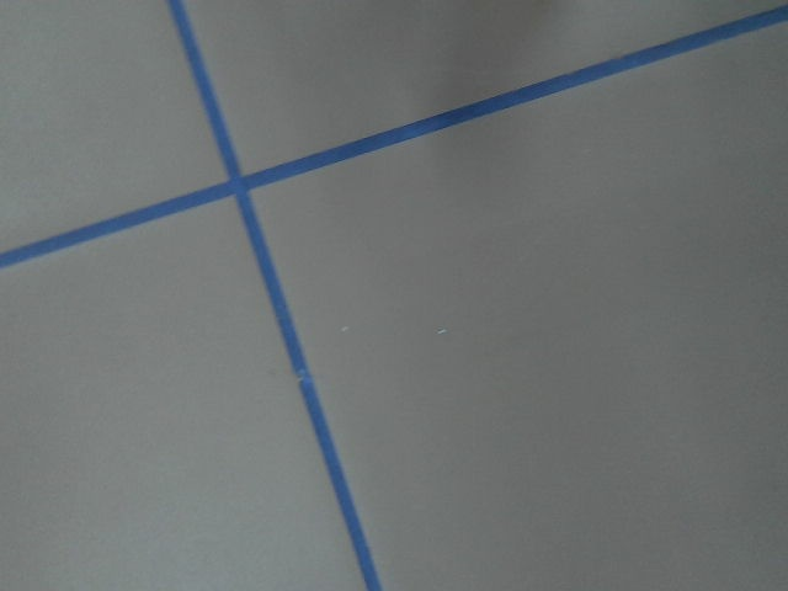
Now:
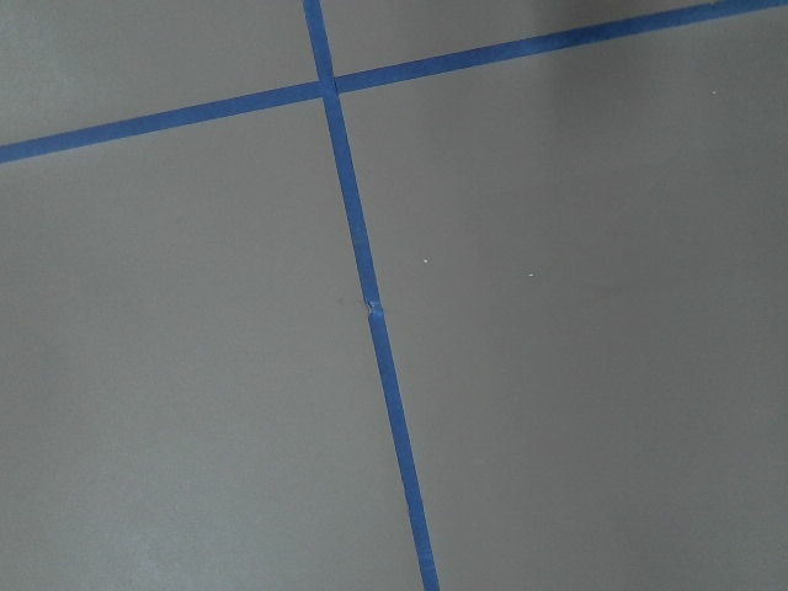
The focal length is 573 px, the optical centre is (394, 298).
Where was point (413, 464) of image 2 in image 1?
[356, 516]
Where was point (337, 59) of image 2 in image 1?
[244, 160]
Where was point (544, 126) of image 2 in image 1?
[435, 197]
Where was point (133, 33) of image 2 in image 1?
[63, 159]
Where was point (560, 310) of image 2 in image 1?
[472, 359]
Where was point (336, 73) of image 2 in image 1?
[244, 172]
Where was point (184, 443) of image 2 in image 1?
[144, 520]
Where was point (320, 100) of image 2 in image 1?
[231, 198]
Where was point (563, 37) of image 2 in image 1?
[441, 118]
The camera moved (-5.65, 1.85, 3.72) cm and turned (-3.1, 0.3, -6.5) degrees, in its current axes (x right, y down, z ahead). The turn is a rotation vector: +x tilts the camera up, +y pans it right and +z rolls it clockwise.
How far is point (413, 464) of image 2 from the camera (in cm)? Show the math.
In image 1: (356, 516)
Lens distortion: small
Without the rotation = (356, 516) rotated by (3.1, -0.3, 6.5) degrees = (331, 476)
Parallax in x = 331 − 413 = -82 px
Pixels from centre = 331 − 394 = -63 px
Depth = (focal length × move right − pixels from centre × move ahead) / parallax = (573 × (-5.65) − (-63) × 3.72) / (-82) = (-3237.45 − (-234.36)) / (-82) = -3003.09 / (-82) = 36.6 cm
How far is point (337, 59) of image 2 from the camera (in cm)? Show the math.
In image 1: (244, 160)
Lens distortion: small
Without the rotation = (244, 160) rotated by (3.1, -0.3, 6.5) degrees = (257, 110)
Parallax in x = 257 − 337 = -80 px
Pixels from centre = 257 − 394 = -137 px
Depth = (focal length × move right − pixels from centre × move ahead) / parallax = (573 × (-5.65) − (-137) × 3.72) / (-80) = (-3237.45 − (-509.64)) / (-80) = -2727.81 / (-80) = 34.1 cm
